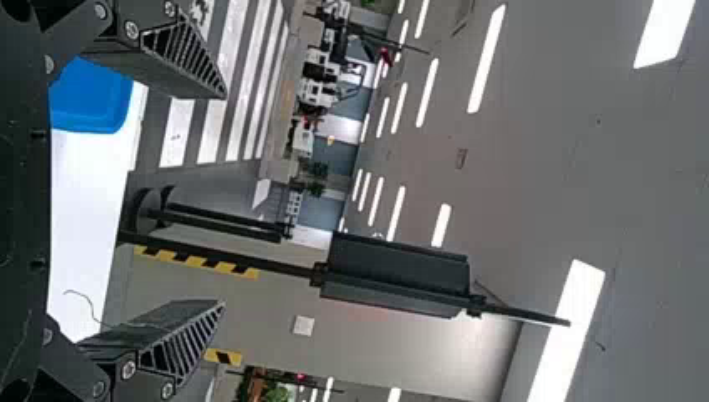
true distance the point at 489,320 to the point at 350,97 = 7.80 m
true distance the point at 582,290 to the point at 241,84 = 3.52 m
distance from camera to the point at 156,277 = 2.22 m
